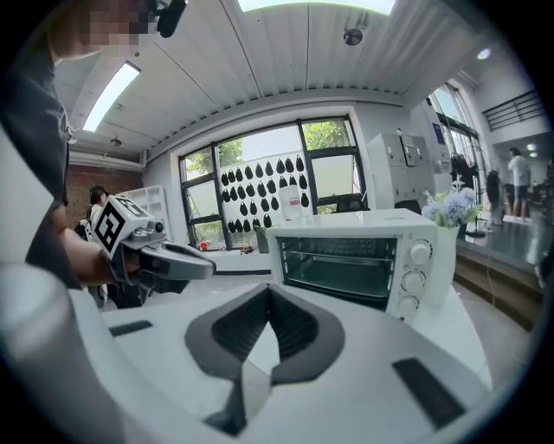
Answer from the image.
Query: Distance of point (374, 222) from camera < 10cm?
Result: no
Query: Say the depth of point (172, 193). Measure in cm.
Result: 225.7cm
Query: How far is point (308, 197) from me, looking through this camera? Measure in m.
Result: 2.157m
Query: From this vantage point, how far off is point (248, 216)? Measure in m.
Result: 2.408m
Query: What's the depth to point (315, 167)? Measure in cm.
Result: 211.6cm
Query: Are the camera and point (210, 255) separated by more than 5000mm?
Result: no
